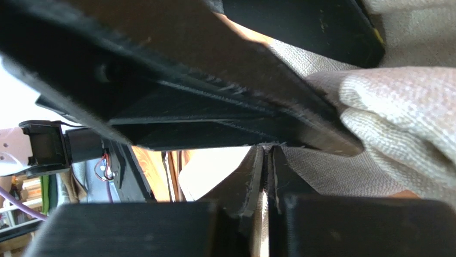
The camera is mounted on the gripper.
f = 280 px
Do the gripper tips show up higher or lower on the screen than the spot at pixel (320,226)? higher
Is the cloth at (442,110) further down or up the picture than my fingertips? up
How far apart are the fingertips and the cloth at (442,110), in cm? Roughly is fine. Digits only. 10
